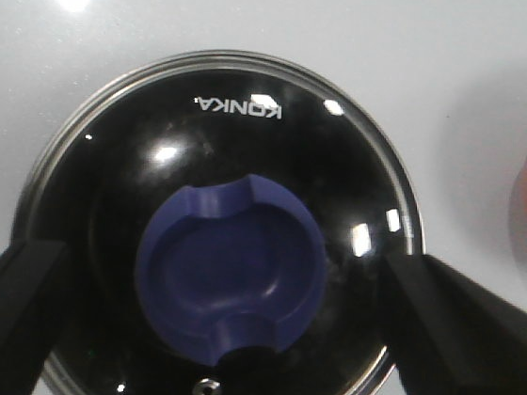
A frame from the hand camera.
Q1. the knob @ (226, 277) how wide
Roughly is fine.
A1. 6 centimeters

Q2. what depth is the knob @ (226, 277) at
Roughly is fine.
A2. 15 centimeters

